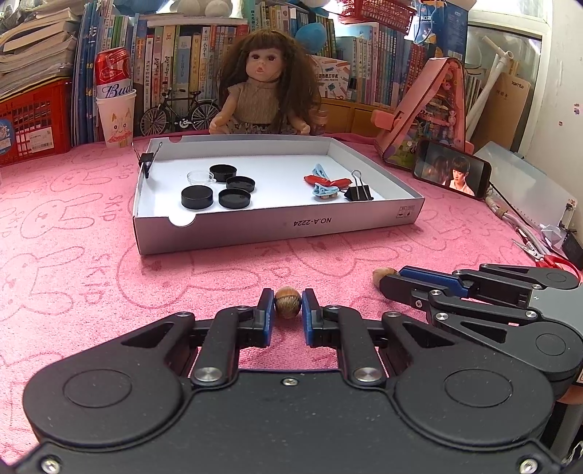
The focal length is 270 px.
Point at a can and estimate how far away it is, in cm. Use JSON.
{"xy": [113, 70], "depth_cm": 31.5}
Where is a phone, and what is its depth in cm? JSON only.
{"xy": [452, 173], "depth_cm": 44.0}
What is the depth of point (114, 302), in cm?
15.0
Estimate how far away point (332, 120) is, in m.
0.590
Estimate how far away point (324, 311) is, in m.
0.112
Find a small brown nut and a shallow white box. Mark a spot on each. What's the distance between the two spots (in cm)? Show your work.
Small brown nut: at (288, 308), depth ≈ 15.3 cm
Shallow white box: at (277, 226), depth ≈ 22.4 cm
Offset across the image ≈ 4.9 cm
Depth offset = 22.4 − 15.3 = 7.1 cm
Straight-line distance = √(offset across the image² + depth offset²) = √(4.9² + 7.1²) = 8.6 cm
